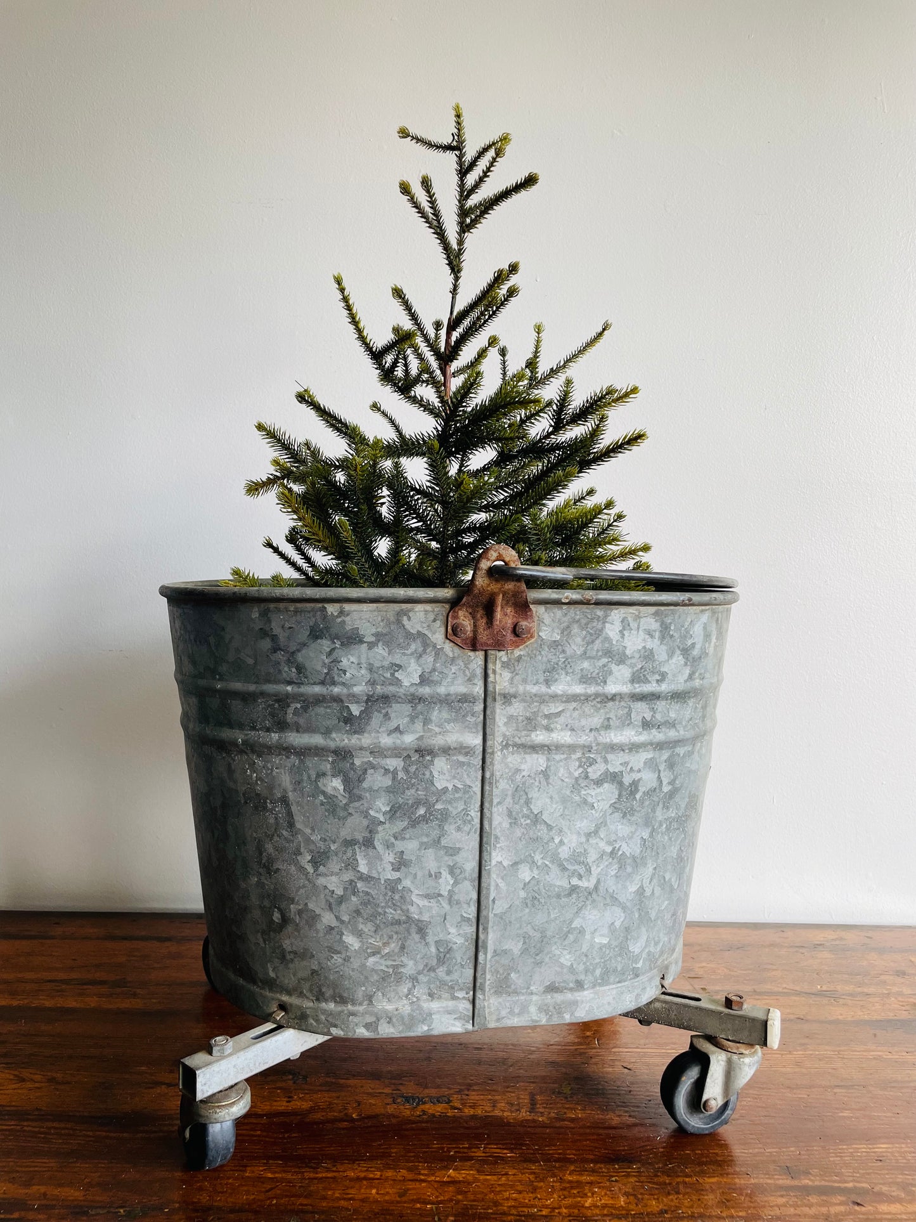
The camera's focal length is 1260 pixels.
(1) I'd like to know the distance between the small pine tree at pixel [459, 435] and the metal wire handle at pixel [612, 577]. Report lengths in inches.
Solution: 5.7 in
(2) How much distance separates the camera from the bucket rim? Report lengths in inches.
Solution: 30.9 in
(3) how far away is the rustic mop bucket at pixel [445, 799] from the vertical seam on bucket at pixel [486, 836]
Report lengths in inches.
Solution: 1.4 in
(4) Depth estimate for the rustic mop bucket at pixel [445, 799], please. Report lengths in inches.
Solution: 31.9 in
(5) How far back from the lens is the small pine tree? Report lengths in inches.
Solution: 34.2 in
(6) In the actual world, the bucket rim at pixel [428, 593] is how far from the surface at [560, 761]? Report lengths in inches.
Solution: 5.6 in
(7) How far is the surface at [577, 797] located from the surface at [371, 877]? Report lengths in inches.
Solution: 5.6 in
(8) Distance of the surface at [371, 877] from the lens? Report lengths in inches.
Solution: 32.2 in
